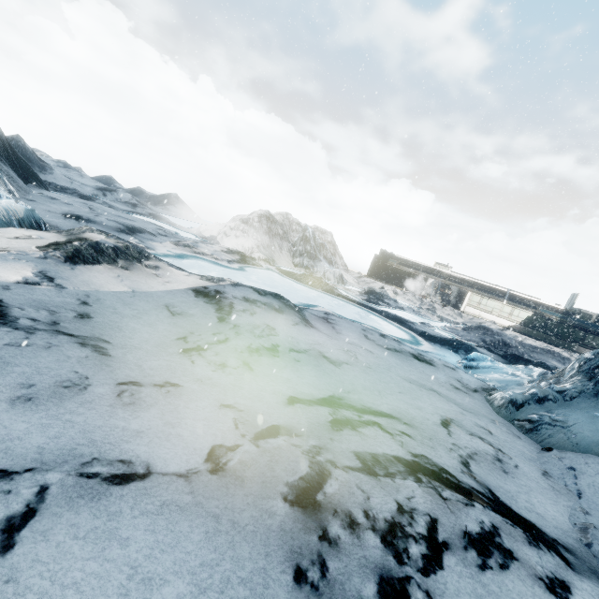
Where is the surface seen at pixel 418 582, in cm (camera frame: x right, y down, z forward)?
(123, 291, 308)

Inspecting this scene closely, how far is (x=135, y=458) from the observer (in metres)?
3.69

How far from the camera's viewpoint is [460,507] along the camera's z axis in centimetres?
420

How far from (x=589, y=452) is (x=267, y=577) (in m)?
9.21

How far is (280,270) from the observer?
89.0 ft

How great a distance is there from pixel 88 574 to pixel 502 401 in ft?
38.1

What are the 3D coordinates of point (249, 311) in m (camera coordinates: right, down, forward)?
(-1.80, 0.42, 10.76)

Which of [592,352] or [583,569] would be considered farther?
[592,352]

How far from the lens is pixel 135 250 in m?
11.9

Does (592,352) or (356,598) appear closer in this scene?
(356,598)

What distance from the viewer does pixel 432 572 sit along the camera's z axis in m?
3.23

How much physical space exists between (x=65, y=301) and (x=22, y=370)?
329cm

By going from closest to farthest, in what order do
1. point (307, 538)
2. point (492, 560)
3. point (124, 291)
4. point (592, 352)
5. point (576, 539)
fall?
point (307, 538)
point (492, 560)
point (576, 539)
point (124, 291)
point (592, 352)

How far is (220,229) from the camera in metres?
32.8

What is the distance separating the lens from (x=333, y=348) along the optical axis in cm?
1046

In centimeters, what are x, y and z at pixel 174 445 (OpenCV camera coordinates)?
(-170, 199, 409)

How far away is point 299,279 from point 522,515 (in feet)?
69.8

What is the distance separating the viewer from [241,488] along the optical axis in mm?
3744

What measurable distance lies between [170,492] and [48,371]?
2.92 meters

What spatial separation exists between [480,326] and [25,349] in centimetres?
2968

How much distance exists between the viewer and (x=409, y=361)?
12352mm

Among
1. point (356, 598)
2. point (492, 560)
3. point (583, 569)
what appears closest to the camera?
point (356, 598)

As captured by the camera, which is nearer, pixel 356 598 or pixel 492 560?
pixel 356 598
